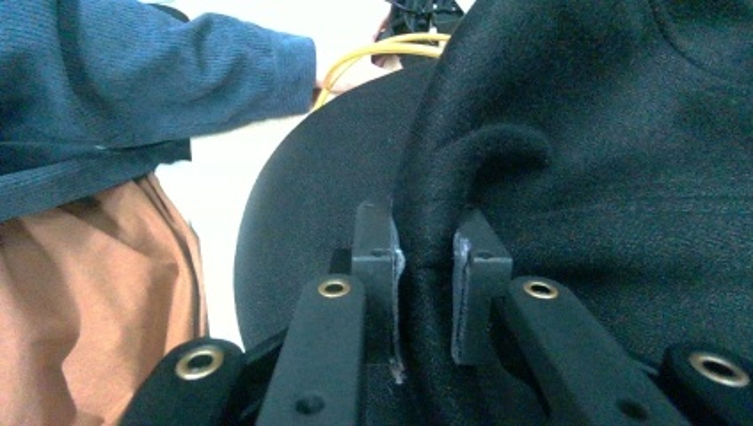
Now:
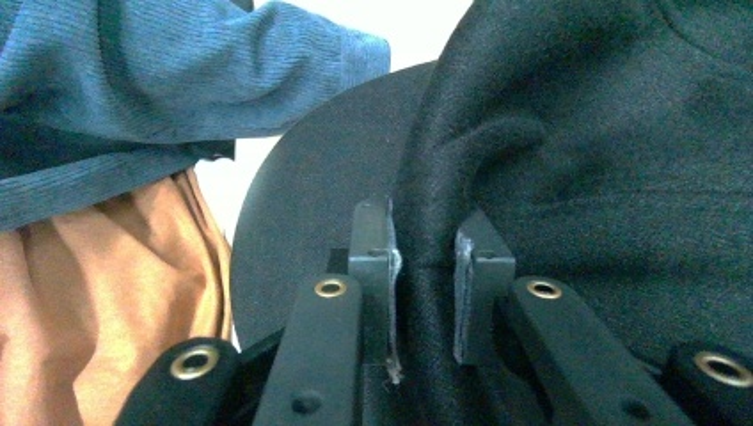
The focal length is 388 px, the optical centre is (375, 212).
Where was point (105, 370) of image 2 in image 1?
[91, 350]
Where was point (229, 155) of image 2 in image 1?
[187, 156]
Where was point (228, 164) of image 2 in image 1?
[186, 164]
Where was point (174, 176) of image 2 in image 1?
[137, 180]
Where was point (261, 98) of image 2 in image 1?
[208, 95]
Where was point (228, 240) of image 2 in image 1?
[196, 232]
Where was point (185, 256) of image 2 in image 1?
[157, 248]
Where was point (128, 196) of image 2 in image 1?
[93, 198]
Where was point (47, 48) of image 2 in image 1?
[16, 56]
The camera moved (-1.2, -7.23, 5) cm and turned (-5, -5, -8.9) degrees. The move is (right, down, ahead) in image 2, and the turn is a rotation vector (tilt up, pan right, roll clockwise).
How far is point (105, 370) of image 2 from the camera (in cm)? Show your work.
Match in image 1: (91, 350)
Lens distortion: small
With the camera's turn undone = (91, 350) rotated by (5, 5, 8.9) degrees = (131, 267)
Parallax in y = 267 − 370 = -103 px
Pixels from centre = 267 − 212 = 55 px
Depth = (focal length × move down − pixels from centre × move ahead) / parallax = (388 × (-7.23) − 55 × 5) / (-103) = (-2805.24 − 275) / (-103) = -3080.24 / (-103) = 29.9 cm
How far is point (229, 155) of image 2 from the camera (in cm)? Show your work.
Match in image 1: (187, 156)
Lens distortion: small
With the camera's turn undone = (187, 156) rotated by (5, 5, 8.9) degrees = (237, 98)
Parallax in y = 98 − 155 = -57 px
Pixels from centre = 98 − 212 = -114 px
Depth = (focal length × move down − pixels from centre × move ahead) / parallax = (388 × (-7.23) − (-114) × 5) / (-57) = (-2805.24 − (-570)) / (-57) = -2235.24 / (-57) = 39.2 cm
